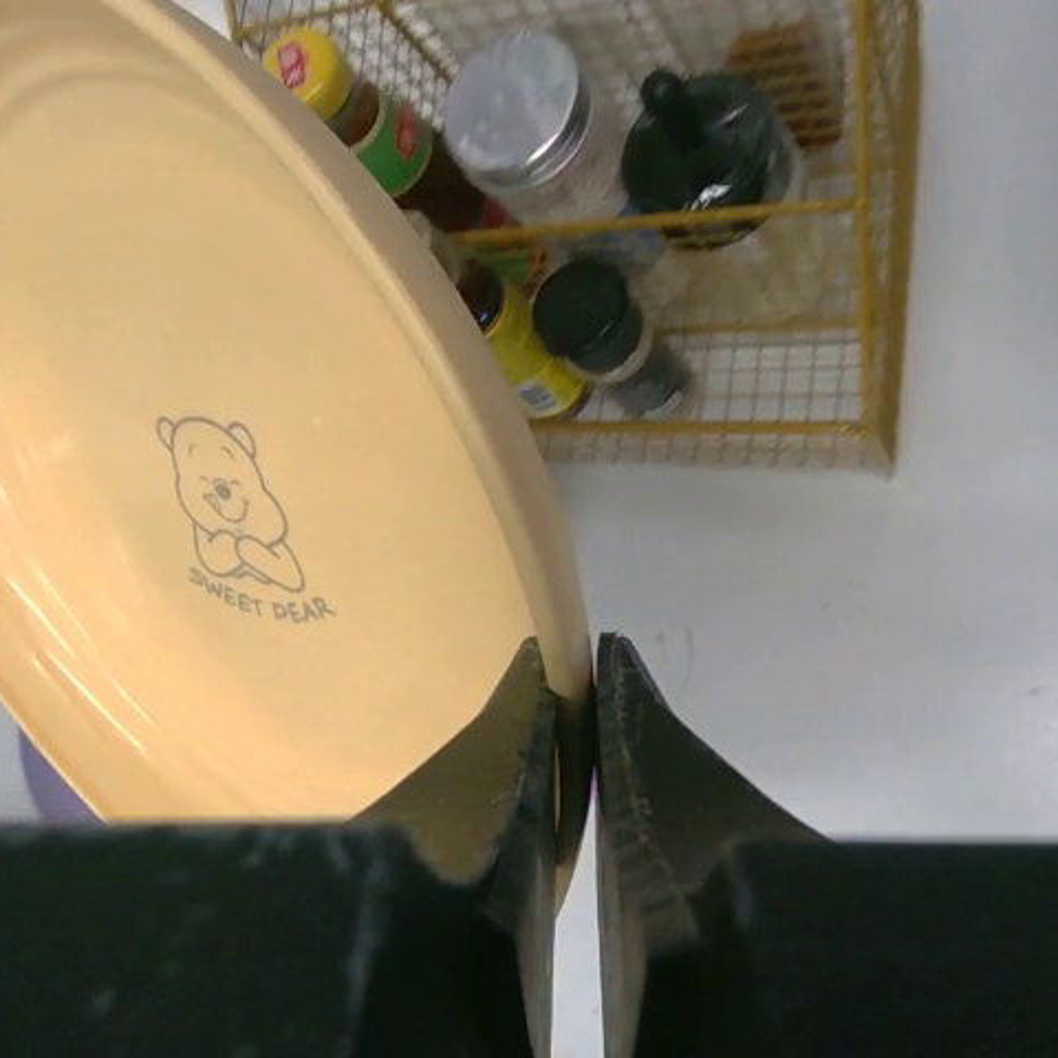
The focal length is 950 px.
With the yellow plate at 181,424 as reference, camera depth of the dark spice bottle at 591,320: farther.
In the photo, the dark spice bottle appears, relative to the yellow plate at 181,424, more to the right.
